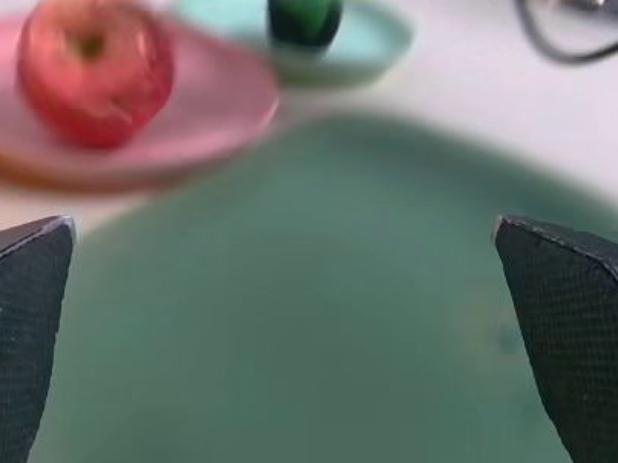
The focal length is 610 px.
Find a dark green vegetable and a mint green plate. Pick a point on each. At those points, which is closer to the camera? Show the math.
Dark green vegetable: pixel (304, 11), depth ≈ 43.4 cm
Mint green plate: pixel (384, 43), depth ≈ 49.1 cm
Depths: 43.4 < 49.1
Closer: dark green vegetable
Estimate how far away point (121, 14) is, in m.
0.297
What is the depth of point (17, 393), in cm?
7.6
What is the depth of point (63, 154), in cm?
29.8
